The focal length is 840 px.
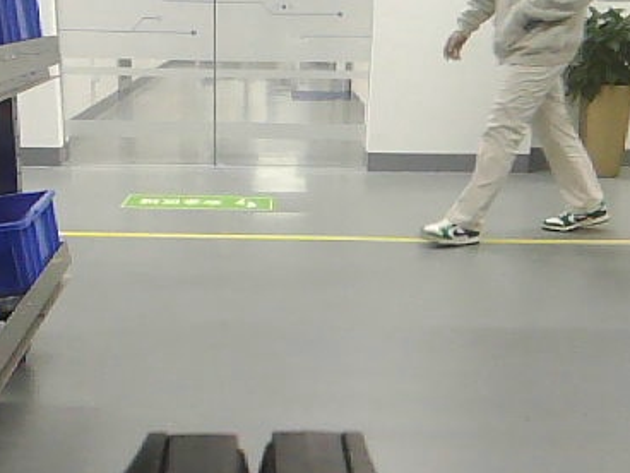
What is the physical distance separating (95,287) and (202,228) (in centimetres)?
81.7

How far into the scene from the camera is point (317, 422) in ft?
6.792

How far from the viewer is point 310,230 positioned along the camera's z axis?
11.948 feet

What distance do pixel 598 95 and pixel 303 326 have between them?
2898 mm

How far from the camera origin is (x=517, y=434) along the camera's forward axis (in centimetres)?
204.5

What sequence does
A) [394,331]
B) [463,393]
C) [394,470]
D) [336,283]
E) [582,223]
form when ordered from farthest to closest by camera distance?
[582,223], [336,283], [394,331], [463,393], [394,470]

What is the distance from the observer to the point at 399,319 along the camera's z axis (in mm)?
2703

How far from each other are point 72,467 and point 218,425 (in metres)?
0.365

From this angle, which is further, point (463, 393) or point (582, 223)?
point (582, 223)

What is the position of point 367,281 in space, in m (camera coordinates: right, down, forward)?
(0.184, 0.163, 3.038)

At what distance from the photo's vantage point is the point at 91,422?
2.005 m

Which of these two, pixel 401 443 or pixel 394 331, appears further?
pixel 394 331

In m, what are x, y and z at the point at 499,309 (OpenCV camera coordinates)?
(0.595, 0.238, 2.817)

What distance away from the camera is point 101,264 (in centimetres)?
313.6

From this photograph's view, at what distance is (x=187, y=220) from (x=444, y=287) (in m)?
1.298

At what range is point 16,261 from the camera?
1.829 m

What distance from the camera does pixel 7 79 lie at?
5.454 feet

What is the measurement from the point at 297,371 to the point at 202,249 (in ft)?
3.818

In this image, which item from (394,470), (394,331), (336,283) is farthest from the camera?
(336,283)

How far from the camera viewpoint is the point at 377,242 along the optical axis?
3492mm

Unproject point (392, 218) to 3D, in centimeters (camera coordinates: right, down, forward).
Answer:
(34.8, -8.1, 385.9)

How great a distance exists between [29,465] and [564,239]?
2.493 m

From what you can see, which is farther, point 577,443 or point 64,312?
point 64,312
